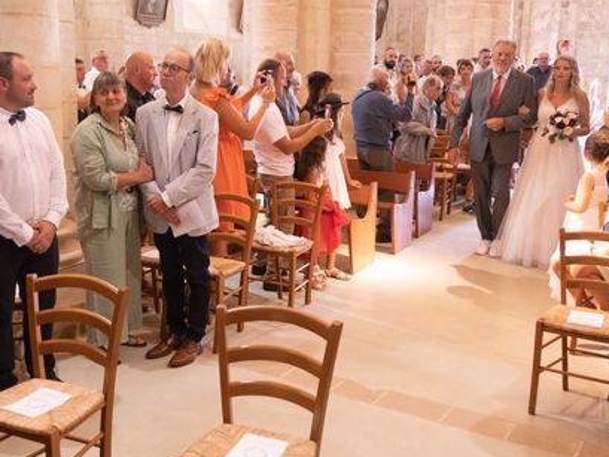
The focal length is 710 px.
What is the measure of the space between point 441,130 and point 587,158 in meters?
4.66

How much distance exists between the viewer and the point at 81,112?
7844mm

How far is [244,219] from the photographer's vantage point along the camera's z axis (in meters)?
5.05

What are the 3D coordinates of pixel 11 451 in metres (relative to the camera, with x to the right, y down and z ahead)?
(-1.41, 1.08, 3.34)

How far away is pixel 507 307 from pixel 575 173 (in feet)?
5.78

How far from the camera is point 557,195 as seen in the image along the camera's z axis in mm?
6710

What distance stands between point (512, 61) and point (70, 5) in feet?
13.5

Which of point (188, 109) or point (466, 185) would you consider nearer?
point (188, 109)

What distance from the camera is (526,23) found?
18663mm

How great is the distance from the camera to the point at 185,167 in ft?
13.9

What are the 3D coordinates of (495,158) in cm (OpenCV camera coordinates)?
(186, -69, 707)

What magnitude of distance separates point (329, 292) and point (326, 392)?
3.50 metres

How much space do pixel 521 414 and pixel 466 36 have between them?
11.1 meters

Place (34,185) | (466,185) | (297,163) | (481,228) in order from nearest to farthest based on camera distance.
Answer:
(34,185)
(297,163)
(481,228)
(466,185)

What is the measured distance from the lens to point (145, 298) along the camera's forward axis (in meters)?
5.59

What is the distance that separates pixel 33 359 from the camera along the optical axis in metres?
2.93

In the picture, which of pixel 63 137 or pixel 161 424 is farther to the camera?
pixel 63 137

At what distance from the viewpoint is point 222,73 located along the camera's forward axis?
460cm

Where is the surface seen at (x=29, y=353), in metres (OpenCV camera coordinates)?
(-1.46, 0.66, 3.69)

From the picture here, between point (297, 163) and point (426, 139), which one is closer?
point (297, 163)

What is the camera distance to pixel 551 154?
6709 mm

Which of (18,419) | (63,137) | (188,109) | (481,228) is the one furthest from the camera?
(481,228)

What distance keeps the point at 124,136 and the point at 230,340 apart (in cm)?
155
